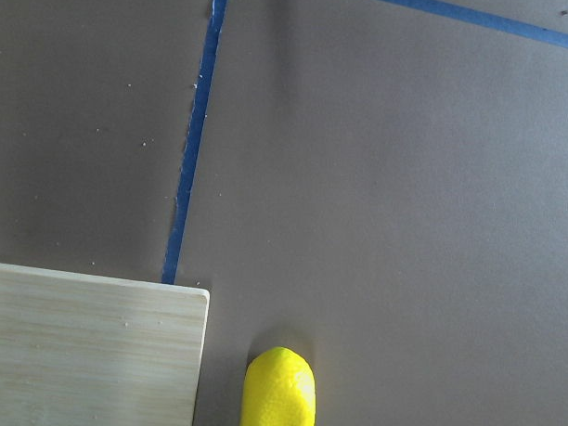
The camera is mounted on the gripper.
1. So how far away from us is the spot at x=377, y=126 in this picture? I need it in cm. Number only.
33.3
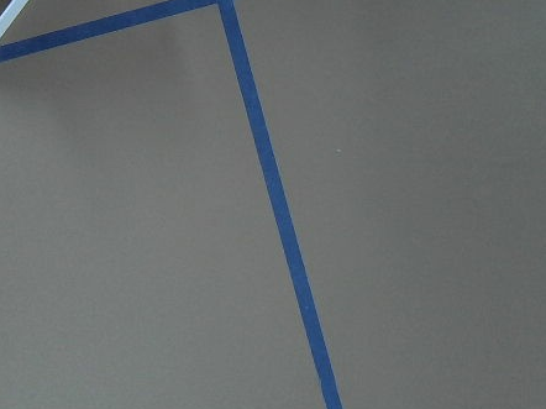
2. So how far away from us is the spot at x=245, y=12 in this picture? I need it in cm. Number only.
35.7
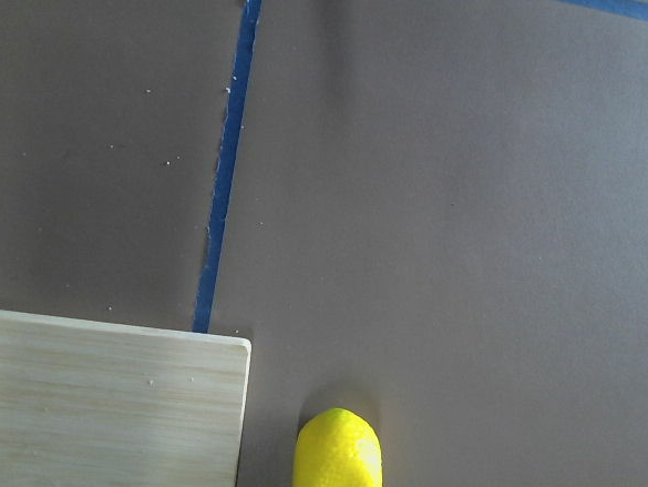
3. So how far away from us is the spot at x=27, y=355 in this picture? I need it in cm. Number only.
30.5
